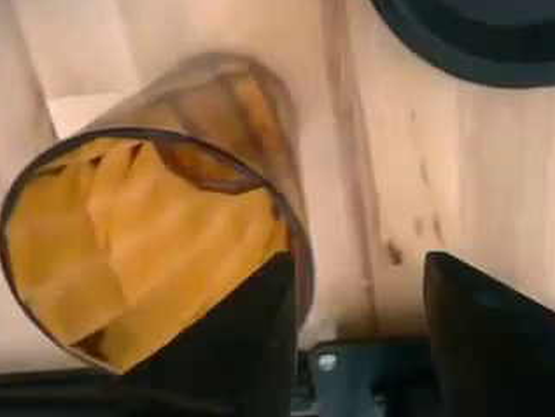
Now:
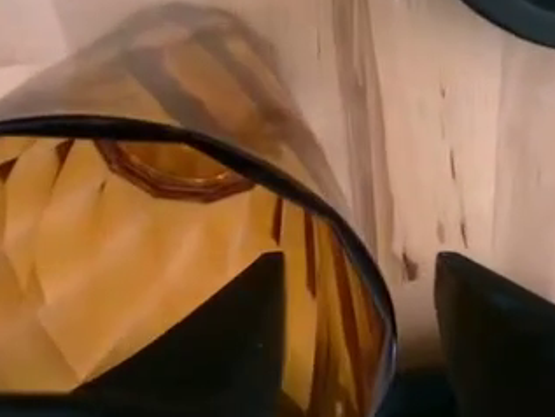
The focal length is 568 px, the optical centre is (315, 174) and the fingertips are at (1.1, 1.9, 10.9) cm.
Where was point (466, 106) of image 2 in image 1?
[432, 127]
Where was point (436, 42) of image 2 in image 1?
[405, 79]
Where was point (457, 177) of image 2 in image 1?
[429, 183]
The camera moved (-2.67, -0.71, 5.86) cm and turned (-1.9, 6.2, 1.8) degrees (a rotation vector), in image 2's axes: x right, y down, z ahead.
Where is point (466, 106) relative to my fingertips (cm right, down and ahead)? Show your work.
In image 1: (432, 127)
Lens distortion: small
Without the rotation = (432, 127) rotated by (1.9, -6.2, -1.8) degrees = (368, 106)
Parallax in x = 368 − 466 = -98 px
Pixels from centre = 368 − 315 = 53 px
Depth = (focal length × move right − pixels from centre × move ahead) / parallax = (568 × (-2.67) − 53 × 5.86) / (-98) = (-1516.56 − 310.58) / (-98) = -1827.14 / (-98) = 18.6 cm
Right of the camera = (x − centre x) × depth / focal length = (466 − 315) × 18.6 / 568 = 4.9 cm
Down from the camera = (y − centre y) × depth / focal length = (106 − 174) × 18.6 / 568 = -2.2 cm
Offset = (right, down, depth) − fingertips = (4.9, -2.2, 18.6) − (1.1, 1.9, 10.9) = (3.8, -4.1, 7.7) cm
Between the fingers? no
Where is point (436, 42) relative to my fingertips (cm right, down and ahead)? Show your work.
In image 1: (405, 79)
Lens distortion: small
Without the rotation = (405, 79) rotated by (1.9, -6.2, -1.8) degrees = (340, 59)
Parallax in x = 340 − 436 = -96 px
Pixels from centre = 340 − 315 = 25 px
Depth = (focal length × move right − pixels from centre × move ahead) / parallax = (568 × (-2.67) − 25 × 5.86) / (-96) = (-1516.56 − 146.5) / (-96) = -1663.06 / (-96) = 17.3 cm
Right of the camera = (x − centre x) × depth / focal length = (436 − 315) × 17.3 / 568 = 3.7 cm
Down from the camera = (y − centre y) × depth / focal length = (42 − 174) × 17.3 / 568 = -4.0 cm
Offset = (right, down, depth) − fingertips = (3.7, -4.0, 17.3) − (1.1, 1.9, 10.9) = (2.6, -5.9, 6.4) cm
Between the fingers? no
